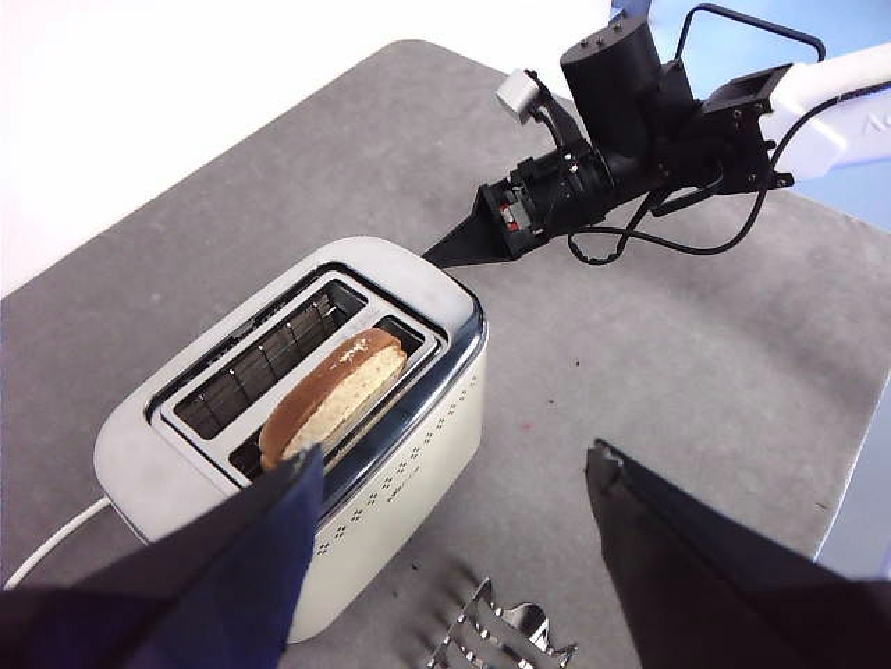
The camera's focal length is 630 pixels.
> As the camera sees it, are both 'the gripper isn't left of the toaster' and 'the toaster isn't right of the gripper' true?
yes
> Relative to the toaster, is a leftward gripper move in the camera view a move toward or away from it?
toward
